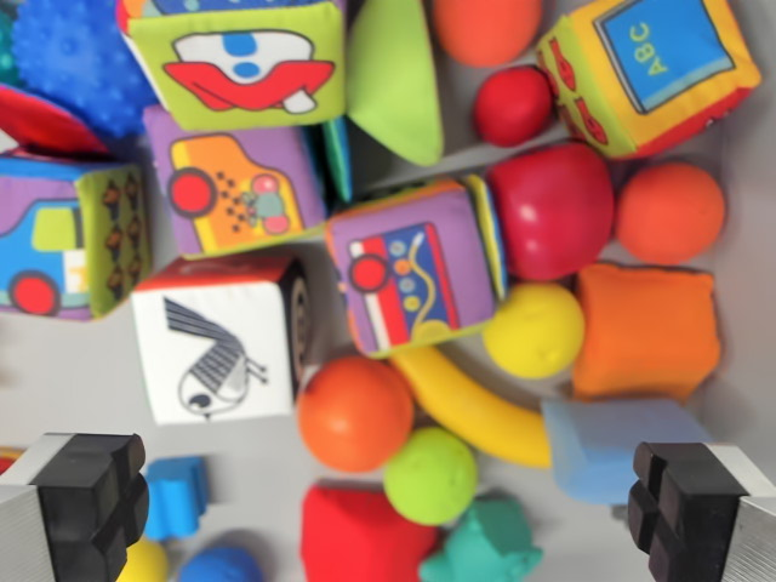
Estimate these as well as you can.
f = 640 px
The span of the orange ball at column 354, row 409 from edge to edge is 6.7 cm.
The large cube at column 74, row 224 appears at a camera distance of 31.7 cm.
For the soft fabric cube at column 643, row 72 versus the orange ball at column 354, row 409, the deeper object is the orange ball.
